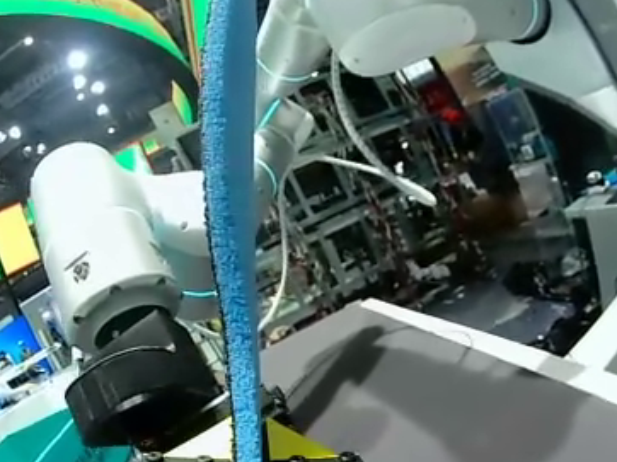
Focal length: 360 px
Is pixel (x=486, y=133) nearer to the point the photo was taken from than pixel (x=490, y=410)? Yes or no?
no
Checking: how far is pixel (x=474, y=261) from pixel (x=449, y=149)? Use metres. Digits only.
0.93
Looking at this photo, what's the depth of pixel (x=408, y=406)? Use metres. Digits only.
0.40
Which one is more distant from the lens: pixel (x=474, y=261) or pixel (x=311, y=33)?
pixel (x=474, y=261)
